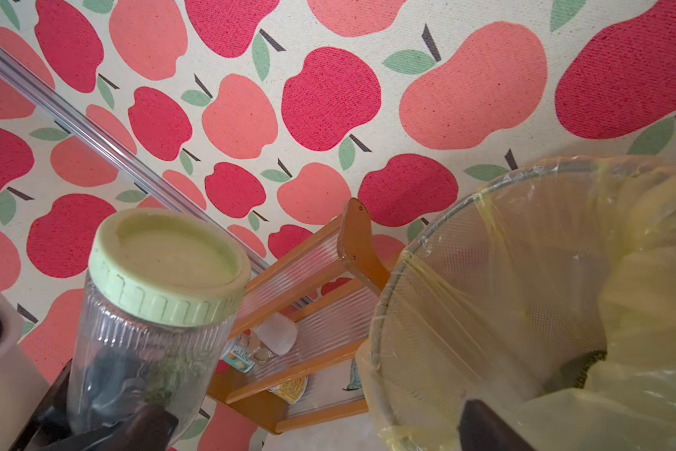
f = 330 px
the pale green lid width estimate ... 0.072 m
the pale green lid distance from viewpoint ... 0.168 m
